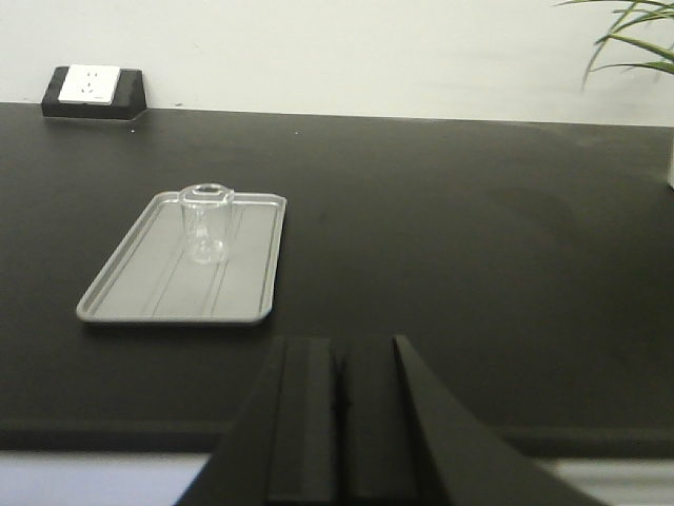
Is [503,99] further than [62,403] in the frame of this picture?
Yes

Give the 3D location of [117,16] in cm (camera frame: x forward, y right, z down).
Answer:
(92.1, -38.7, -38.6)

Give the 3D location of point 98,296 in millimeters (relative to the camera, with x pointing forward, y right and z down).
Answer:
(421, -193, 49)

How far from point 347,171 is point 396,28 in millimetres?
367

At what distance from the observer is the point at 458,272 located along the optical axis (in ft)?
1.59

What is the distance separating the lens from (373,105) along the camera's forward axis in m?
1.00

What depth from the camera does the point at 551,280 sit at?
1.571ft

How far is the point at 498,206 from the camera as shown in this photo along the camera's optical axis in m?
0.63

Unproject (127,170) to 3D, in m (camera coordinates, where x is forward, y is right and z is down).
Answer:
(0.690, -0.277, -0.087)

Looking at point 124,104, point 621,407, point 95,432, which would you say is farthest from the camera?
point 124,104

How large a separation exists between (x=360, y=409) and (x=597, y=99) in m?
1.08

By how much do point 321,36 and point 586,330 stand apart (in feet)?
2.37

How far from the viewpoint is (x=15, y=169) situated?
0.68 metres

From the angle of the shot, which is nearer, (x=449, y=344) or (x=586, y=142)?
(x=449, y=344)

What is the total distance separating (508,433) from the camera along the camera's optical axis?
32.3 centimetres

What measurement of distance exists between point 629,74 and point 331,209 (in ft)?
2.40

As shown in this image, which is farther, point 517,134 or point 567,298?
point 517,134

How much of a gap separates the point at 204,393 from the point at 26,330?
154 mm

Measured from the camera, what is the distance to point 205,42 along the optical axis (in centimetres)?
94.4

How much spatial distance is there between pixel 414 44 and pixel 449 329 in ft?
2.28

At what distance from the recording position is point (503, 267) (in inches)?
19.54

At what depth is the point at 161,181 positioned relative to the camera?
2.166 feet

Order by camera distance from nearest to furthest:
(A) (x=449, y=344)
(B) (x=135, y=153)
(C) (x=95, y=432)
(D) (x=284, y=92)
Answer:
(C) (x=95, y=432), (A) (x=449, y=344), (B) (x=135, y=153), (D) (x=284, y=92)
